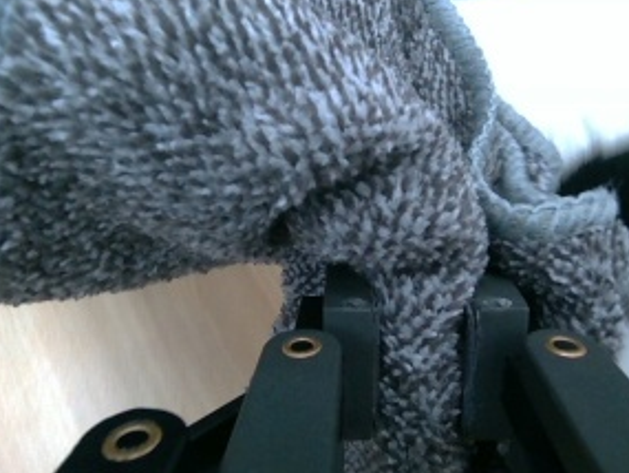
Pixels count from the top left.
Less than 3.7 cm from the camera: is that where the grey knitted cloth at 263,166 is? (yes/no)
No.

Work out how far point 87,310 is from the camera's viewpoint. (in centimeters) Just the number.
20.5

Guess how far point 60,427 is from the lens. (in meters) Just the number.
0.185

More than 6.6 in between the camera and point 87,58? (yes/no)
No.

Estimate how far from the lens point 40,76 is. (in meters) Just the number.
0.070

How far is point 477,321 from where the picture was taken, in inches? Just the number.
2.9

